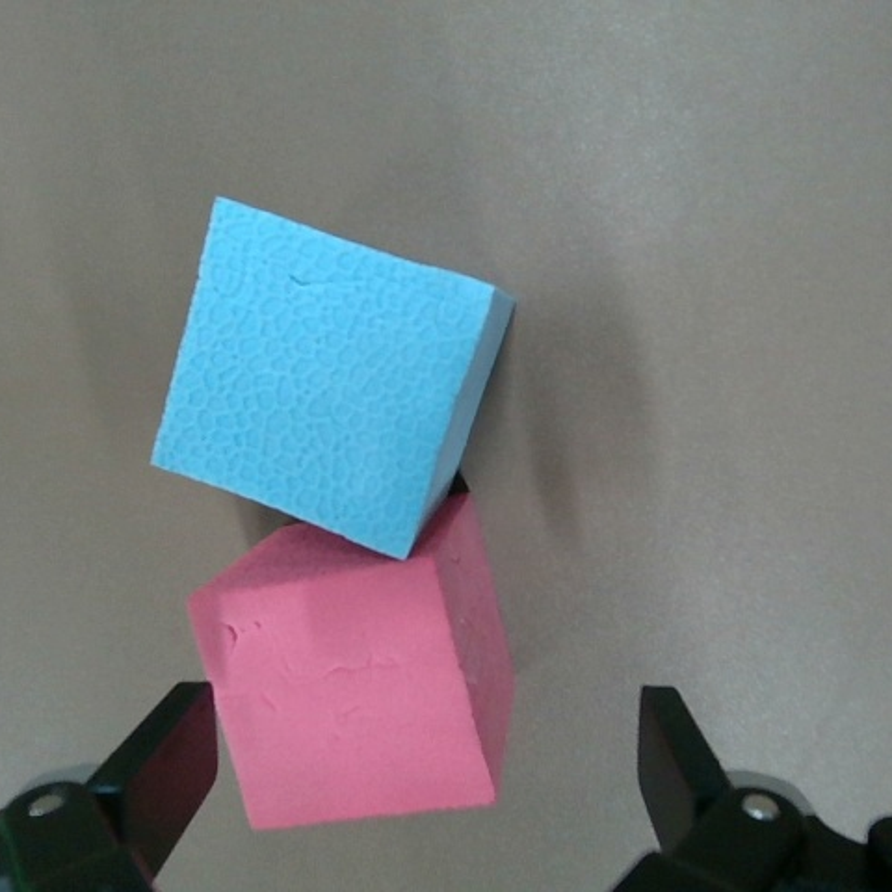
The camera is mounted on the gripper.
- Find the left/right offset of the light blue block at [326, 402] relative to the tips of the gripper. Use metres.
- left 0.019 metres
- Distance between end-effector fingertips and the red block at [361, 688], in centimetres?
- 1.9 centimetres
